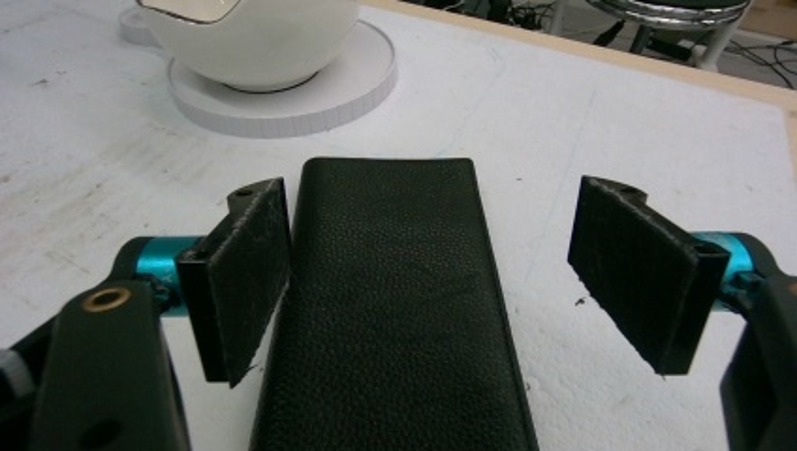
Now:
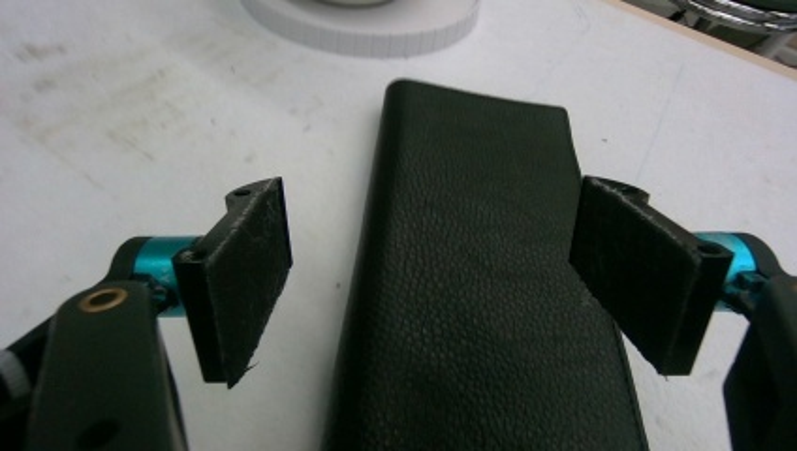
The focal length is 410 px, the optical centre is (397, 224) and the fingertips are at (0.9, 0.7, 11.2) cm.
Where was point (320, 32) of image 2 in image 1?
[244, 122]
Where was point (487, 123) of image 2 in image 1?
[395, 186]
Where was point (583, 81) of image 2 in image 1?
[498, 123]
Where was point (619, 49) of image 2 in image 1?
[533, 85]
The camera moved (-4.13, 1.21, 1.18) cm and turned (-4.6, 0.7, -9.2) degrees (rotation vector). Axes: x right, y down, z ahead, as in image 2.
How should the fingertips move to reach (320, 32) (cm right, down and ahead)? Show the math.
Match in image 1: (244, 122)
Lens distortion: small
Corrected for the turn = (244, 122) rotated by (4.6, -0.7, 9.2) degrees = (256, 61)
Shift in x = 256 − 320 = -64 px
Pixels from centre = 256 − 397 = -141 px
Depth = (focal length × move right − pixels from centre × move ahead) / shift = (410 × (-4.13) − (-141) × 1.18) / (-64) = (-1693.3 − (-166.38)) / (-64) = -1526.92 / (-64) = 23.9 cm
Right of the camera = (x − centre x) × depth / focal length = (320 − 397) × 23.9 / 410 = -4.5 cm
Down from the camera = (y − centre y) × depth / focal length = (32 − 224) × 23.9 / 410 = -11.2 cm
Offset = (right, down, depth) − fingertips = (-4.5, -11.2, 23.9) − (0.9, 0.7, 11.2) = (-5.4, -11.9, 12.7) cm
If I closed now, would that point be between the fingertips? no
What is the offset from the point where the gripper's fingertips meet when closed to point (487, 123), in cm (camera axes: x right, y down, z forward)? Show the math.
Match in image 1: (395, 186)
Lens distortion: small
Corrected for the turn = (395, 186) rotated by (4.6, -0.7, 9.2) degrees = (399, 152)
Shift in x = 399 − 487 = -88 px
Pixels from centre = 399 − 397 = 2 px
Depth = (focal length × move right − pixels from centre × move ahead) / shift = (410 × (-4.13) − 2 × 1.18) / (-88) = (-1693.3 − 2.36) / (-88) = -1695.66 / (-88) = 19.3 cm
Right of the camera = (x − centre x) × depth / focal length = (487 − 397) × 19.3 / 410 = 4.2 cm
Down from the camera = (y − centre y) × depth / focal length = (123 − 224) × 19.3 / 410 = -4.8 cm
Offset = (right, down, depth) − fingertips = (4.2, -4.8, 19.3) − (0.9, 0.7, 11.2) = (3.3, -5.5, 8.1) cm
If I closed now, would that point be between the fingertips? no
